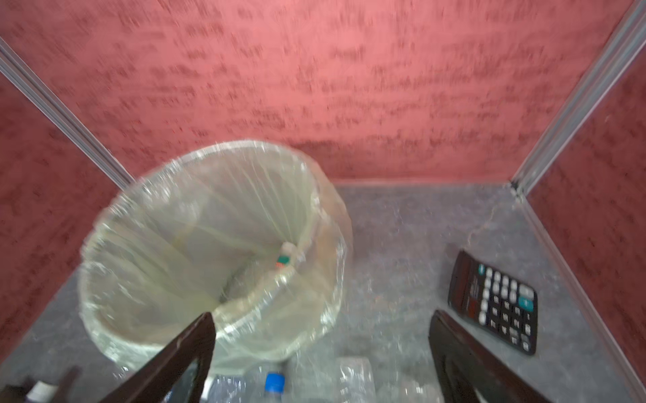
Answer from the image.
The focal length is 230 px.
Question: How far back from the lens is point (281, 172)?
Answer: 13.9 inches

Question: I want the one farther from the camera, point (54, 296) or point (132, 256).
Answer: Point (54, 296)

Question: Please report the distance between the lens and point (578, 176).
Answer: 18.7 inches

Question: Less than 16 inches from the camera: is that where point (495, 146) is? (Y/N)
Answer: N

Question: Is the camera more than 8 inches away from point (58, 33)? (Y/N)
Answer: Y

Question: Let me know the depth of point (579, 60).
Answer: 16.3 inches

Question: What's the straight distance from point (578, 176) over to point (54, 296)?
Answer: 47.2 inches

